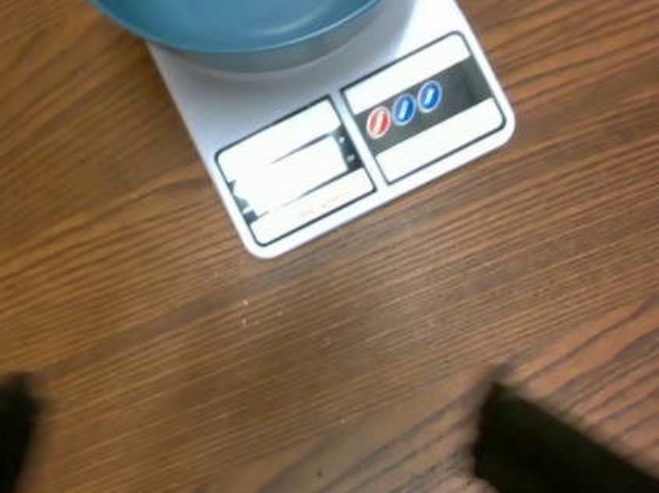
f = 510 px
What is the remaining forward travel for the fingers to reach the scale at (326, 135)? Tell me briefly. Around 18.2 cm forward.
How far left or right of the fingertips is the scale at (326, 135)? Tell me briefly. Just about 3.2 cm right.
